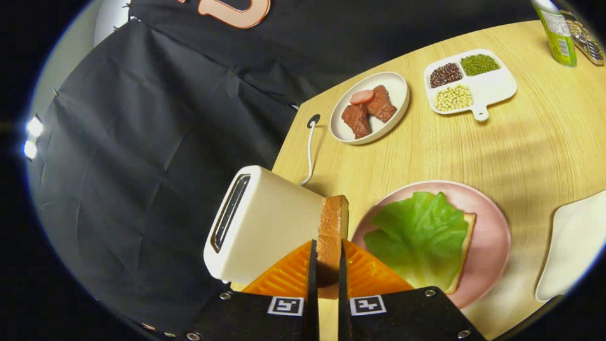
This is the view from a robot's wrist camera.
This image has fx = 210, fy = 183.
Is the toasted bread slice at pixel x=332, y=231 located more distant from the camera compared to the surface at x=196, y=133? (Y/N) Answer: N
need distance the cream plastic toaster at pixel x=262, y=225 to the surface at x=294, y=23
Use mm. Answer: 732
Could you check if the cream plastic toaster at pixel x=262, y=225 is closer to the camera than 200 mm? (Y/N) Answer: N
